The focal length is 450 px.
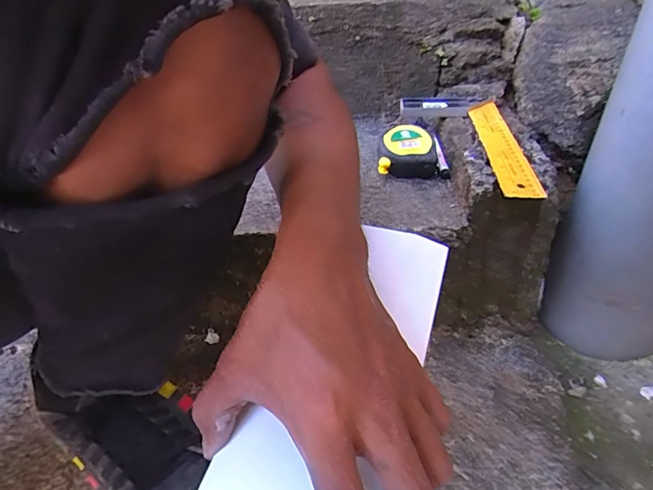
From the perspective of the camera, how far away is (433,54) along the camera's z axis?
61.7 centimetres

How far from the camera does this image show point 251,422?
24.7 centimetres

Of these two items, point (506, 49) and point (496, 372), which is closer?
point (496, 372)

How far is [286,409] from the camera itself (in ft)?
0.676

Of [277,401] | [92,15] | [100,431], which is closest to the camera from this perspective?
[92,15]

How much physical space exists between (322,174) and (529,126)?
0.419m

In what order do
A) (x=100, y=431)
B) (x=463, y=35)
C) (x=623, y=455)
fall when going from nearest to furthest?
(x=100, y=431) < (x=623, y=455) < (x=463, y=35)

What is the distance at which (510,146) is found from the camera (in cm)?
49.7

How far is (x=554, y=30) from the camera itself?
0.595 meters

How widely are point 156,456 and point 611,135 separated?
0.521m

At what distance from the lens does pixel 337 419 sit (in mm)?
193

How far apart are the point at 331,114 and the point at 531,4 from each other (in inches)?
21.09

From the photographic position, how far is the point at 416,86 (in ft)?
2.111

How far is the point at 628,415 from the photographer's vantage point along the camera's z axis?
1.536 ft

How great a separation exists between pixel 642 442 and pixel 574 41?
467 mm

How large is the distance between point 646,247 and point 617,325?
0.097 meters

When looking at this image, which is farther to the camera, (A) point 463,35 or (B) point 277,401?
(A) point 463,35

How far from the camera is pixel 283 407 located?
0.683 feet

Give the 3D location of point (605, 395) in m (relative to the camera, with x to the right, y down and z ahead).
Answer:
(0.306, 0.165, 0.490)

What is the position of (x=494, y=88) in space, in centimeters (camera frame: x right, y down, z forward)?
(23.4, -21.6, 62.0)

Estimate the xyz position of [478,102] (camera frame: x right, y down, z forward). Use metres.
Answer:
(0.206, -0.194, 0.606)
